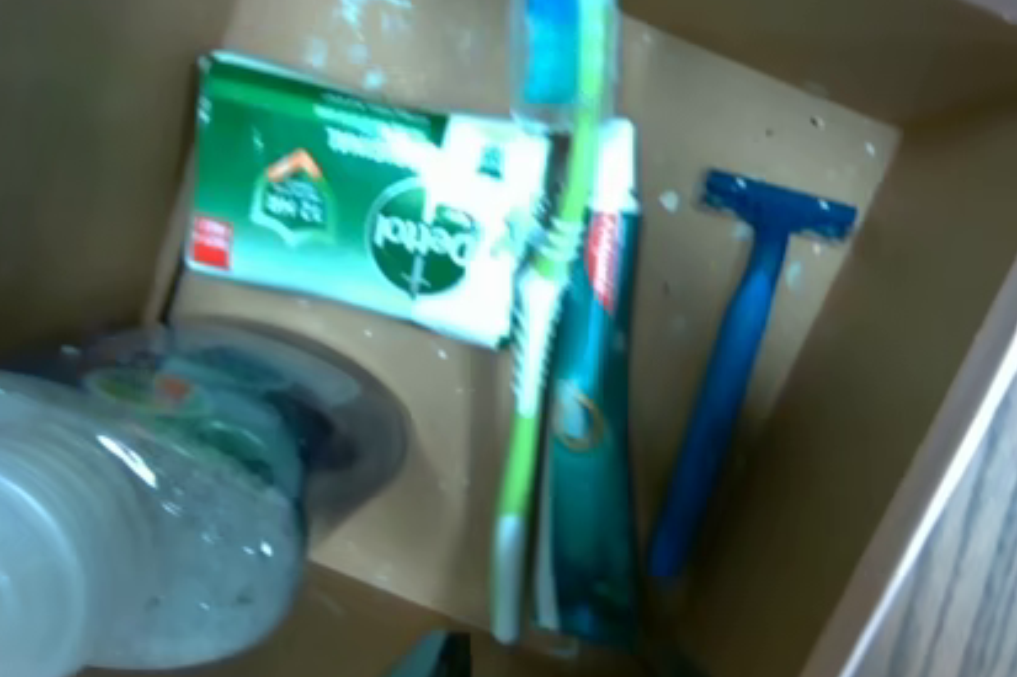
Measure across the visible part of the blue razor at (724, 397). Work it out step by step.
Real size ≈ 11.4 cm
Opposite edges: (676, 575), (783, 188)
Apparent size = √((783 − 676)² + (575 − 188)²) = 402 px
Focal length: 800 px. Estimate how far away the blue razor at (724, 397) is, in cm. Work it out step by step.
Depth = focal length × real size / apparent size = 800 × 11.4 / 402 = 22.7 cm
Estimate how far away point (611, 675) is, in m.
0.247
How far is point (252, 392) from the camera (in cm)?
17.6
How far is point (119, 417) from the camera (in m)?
0.138
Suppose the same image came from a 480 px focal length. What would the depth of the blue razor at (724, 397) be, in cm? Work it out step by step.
Depth = focal length × real size / apparent size = 480 × 11.4 / 402 = 13.6 cm
